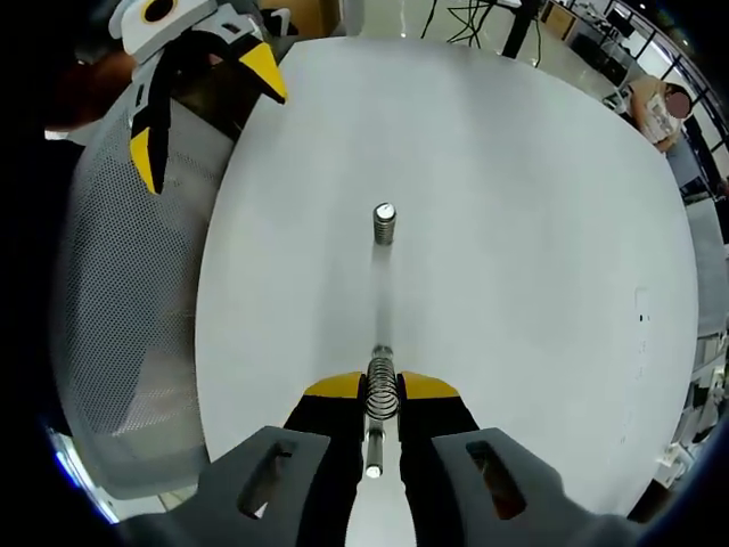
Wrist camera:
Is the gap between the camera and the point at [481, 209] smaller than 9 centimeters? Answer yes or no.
no
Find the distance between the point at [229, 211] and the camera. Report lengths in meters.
approx. 0.215 meters
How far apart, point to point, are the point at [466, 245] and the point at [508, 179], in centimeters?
approx. 9.9 centimeters
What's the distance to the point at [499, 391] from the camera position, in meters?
approx. 0.177 meters
